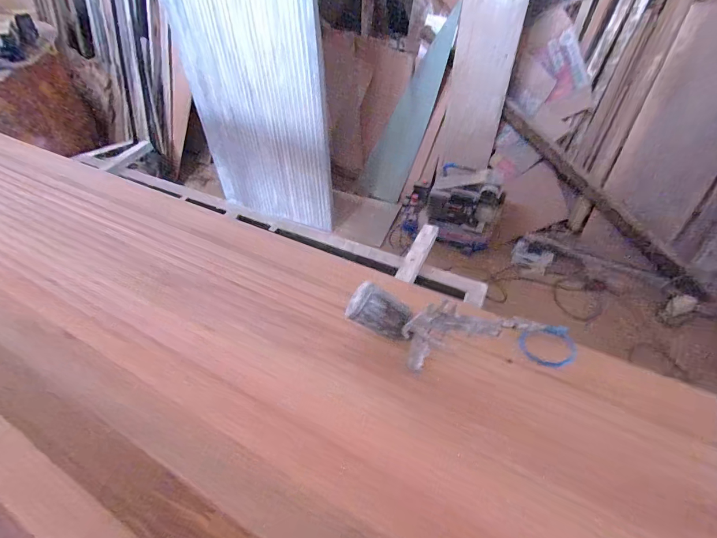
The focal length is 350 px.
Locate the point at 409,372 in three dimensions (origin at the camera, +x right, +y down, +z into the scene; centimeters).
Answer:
(9.0, 18.2, 62.4)

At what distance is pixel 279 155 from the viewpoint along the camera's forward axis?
181.7cm

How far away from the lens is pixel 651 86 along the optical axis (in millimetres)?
1417

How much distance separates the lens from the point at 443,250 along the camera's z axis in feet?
5.623

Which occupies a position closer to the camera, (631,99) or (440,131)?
(631,99)

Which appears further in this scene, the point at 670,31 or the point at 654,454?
the point at 670,31

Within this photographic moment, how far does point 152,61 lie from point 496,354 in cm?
265.9

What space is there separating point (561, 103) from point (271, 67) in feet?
4.349

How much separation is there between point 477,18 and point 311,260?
1.435 meters

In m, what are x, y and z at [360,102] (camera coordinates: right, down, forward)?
(0.012, -0.991, 2.101)

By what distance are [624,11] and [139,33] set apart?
2.535 m

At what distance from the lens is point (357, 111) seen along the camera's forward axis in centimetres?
211.9

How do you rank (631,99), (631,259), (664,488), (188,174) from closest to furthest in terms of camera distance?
(664,488)
(631,99)
(631,259)
(188,174)

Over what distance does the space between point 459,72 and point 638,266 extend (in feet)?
4.103

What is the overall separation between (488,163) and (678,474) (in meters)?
1.612

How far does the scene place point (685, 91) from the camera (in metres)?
1.385

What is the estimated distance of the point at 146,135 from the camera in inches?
93.51

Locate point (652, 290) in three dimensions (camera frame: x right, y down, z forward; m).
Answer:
(1.339, 0.099, 1.608)

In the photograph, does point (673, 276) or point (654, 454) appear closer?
point (654, 454)

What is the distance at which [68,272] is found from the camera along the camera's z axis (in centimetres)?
96.3

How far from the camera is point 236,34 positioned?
147.0cm

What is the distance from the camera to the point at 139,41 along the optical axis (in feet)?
7.145

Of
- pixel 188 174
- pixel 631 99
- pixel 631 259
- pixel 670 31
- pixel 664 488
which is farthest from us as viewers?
pixel 188 174
